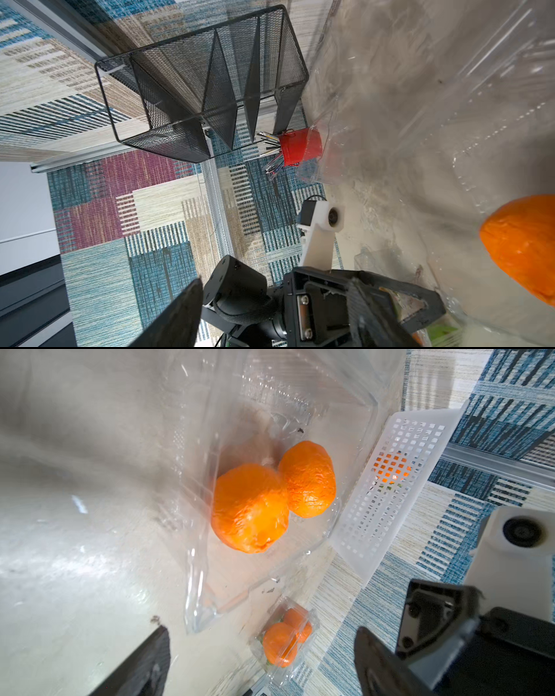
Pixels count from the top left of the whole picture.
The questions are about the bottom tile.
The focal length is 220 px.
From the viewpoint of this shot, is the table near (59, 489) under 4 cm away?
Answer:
no
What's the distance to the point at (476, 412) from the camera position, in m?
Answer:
Estimated at 0.467 m.
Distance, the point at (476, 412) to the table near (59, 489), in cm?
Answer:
Looks like 65.5 cm.
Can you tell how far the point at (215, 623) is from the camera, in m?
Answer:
0.255 m, roughly.
